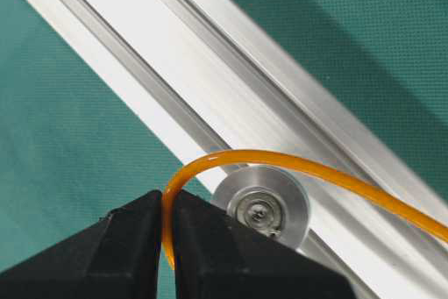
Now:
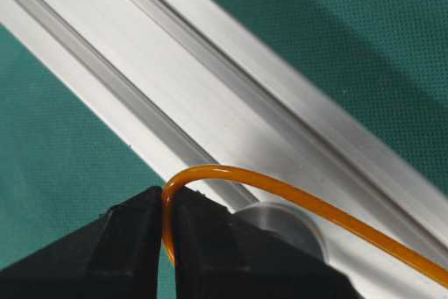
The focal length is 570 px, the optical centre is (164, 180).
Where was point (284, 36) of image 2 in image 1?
[278, 25]
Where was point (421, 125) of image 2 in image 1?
[392, 109]
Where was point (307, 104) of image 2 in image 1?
[297, 85]
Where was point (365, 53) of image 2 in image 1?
[348, 43]
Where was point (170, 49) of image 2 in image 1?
[179, 31]
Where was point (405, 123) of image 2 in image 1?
[379, 107]
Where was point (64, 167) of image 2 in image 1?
[72, 133]
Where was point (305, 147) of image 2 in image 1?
[293, 122]
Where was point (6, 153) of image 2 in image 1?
[18, 119]
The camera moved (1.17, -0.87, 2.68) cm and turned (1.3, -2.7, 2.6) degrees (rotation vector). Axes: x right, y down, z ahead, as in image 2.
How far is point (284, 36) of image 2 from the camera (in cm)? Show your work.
Same point in image 1: (278, 25)
Lens distortion: small
With the camera's turn undone = (278, 25) rotated by (-1.3, 2.7, -2.6) degrees = (299, 32)
Disparity in x = 299 - 284 = 15 px
Pixels from centre = 299 - 164 = 135 px
Depth = (focal length · move right - pixels from centre · move ahead) / disparity = (570 · 1.17 - 135 · 2.68) / 15 = (666.9 - 361.8) / 15 = 305.1 / 15 = 20.3 cm
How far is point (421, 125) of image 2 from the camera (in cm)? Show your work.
Same point in image 1: (392, 109)
Lens distortion: small
With the camera's turn undone = (392, 109) rotated by (-1.3, 2.7, -2.6) degrees = (420, 110)
Disparity in y = 110 - 125 = -15 px
Pixels from centre = 110 - 180 = -70 px
Depth = (focal length · move down - pixels from centre · move ahead) / disparity = (570 · (-0.87) - (-70) · 2.68) / (-15) = (-495.9 - (-187.6)) / (-15) = -308.3 / (-15) = 20.6 cm
